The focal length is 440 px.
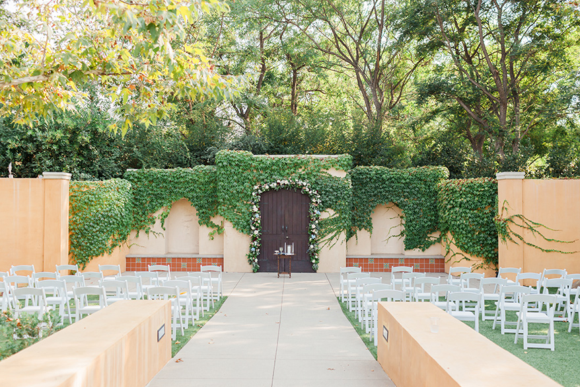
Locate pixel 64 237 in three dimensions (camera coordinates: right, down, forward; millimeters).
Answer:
(-6204, 1201, 12151)

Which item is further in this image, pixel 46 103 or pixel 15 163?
pixel 15 163

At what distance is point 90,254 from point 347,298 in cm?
751

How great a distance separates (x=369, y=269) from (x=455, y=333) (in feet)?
34.6

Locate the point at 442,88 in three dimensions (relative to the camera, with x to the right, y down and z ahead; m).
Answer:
(6.00, -4.11, 17.49)

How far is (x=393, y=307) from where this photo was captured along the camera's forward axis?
5317 millimetres

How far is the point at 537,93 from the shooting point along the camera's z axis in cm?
1790

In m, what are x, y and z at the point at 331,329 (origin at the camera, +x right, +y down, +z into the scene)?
(0.67, 2.21, 7.17)

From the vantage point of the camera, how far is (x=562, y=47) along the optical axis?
16.2 meters

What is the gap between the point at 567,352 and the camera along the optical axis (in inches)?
241

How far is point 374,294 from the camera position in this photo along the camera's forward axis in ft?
20.6

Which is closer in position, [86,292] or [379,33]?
[86,292]

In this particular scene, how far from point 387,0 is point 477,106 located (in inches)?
232

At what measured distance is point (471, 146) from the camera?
20253 millimetres

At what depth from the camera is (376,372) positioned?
5064 millimetres

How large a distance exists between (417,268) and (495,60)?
1035 cm

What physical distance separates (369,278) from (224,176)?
23.5ft

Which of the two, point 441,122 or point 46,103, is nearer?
point 46,103

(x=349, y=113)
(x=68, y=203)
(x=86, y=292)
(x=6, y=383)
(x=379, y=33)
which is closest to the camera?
(x=6, y=383)

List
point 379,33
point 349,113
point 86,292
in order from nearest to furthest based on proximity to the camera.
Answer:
point 86,292 < point 379,33 < point 349,113

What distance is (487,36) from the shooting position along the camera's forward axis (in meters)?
18.8

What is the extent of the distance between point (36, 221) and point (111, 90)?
681 centimetres

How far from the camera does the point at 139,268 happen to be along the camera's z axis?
14695mm
